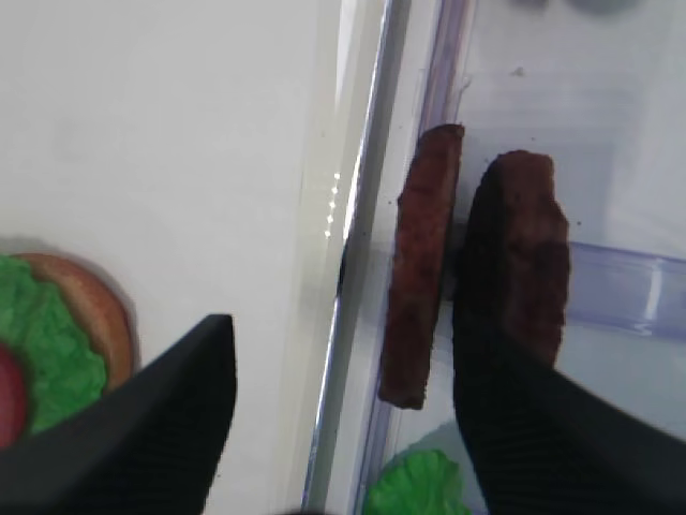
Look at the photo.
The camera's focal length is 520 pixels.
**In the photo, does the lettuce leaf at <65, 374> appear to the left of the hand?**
Yep.

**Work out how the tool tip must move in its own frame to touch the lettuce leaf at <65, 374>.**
0.117 m to the left, 0.066 m down, 0.082 m forward.

